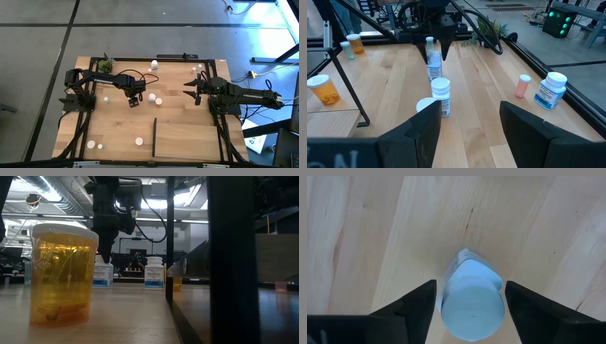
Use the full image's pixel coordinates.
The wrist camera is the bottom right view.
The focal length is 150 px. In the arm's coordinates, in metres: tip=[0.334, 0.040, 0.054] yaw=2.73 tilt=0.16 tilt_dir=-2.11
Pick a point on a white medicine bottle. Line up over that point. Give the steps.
White medicine bottle: pixel (473, 309)
Going straight down, the gripper lands at: (472, 287)
Gap right in the picture ≈ -0.001 m
Gap up in the picture ≈ -0.006 m
Picture right, in the arm's axes = (cos(yaw), sin(yaw)) = (cos(2.73), sin(2.73)) = (-0.916, 0.400)
Picture up, in the arm's axes = (-sin(yaw), cos(yaw)) = (-0.400, -0.916)
Move = gap right · picture right + gap up · picture up = -0.001 · (-0.916, 0.400) + (-0.006) · (-0.400, -0.916) = (0.003, 0.005) m
New position = tip + move = (0.334, 0.040) + (0.003, 0.005) = (0.337, 0.045) m
Length of the move = √(0.003² + 0.005²) = 0.006 m
Lined up already (within 0.02 m)? 0.006 < 0.02, so yes
